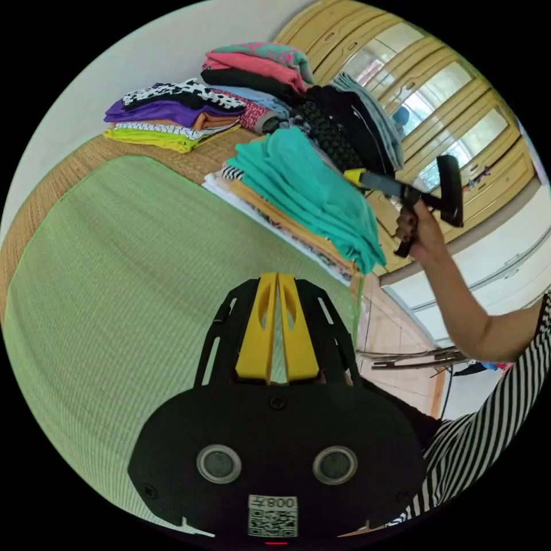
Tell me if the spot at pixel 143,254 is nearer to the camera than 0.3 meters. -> Yes
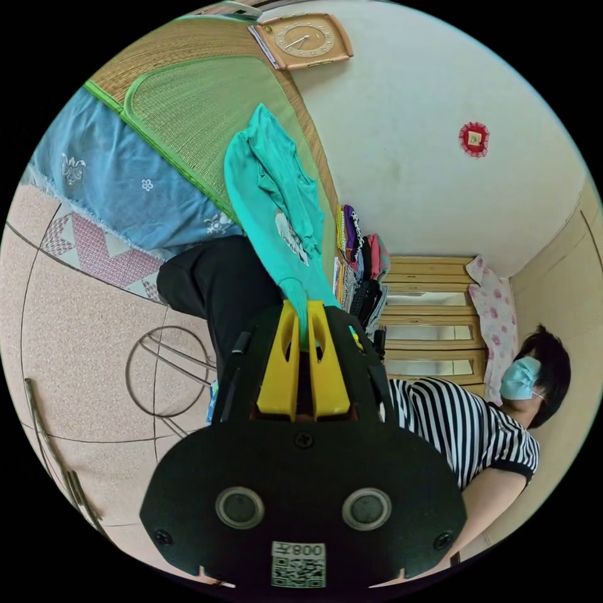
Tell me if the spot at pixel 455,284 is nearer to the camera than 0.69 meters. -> No
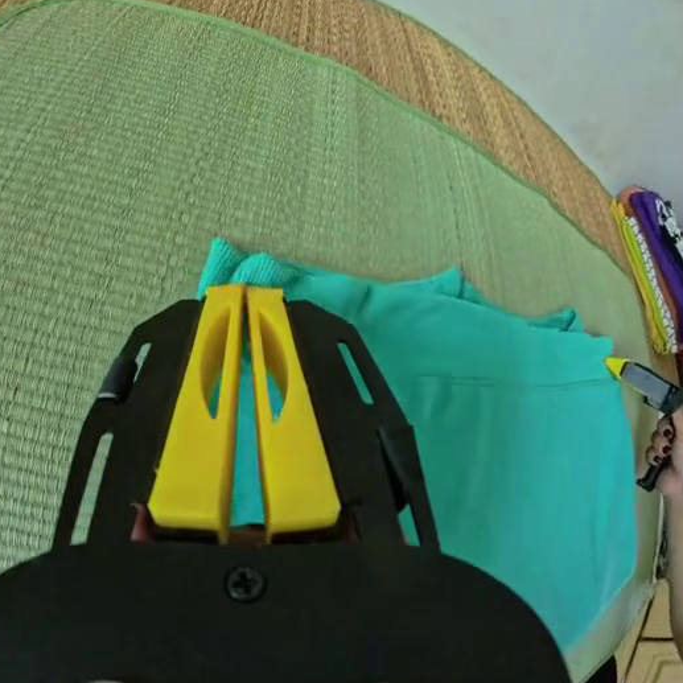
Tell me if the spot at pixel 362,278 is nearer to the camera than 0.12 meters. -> No
